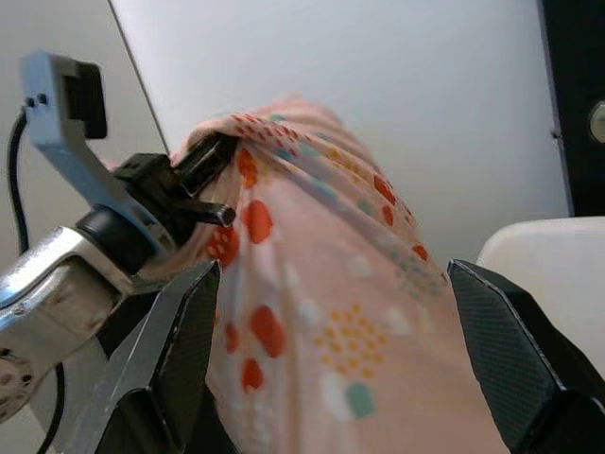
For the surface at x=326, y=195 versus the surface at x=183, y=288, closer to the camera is the surface at x=183, y=288.
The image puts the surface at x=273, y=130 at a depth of thirty-one centimetres.
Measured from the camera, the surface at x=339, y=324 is twenty-seven centimetres away.
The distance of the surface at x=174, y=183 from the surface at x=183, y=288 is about nineteen centimetres.
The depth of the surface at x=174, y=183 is twenty-seven centimetres.
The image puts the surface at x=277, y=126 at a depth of thirty-two centimetres.
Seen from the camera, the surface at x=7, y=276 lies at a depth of twenty centimetres.
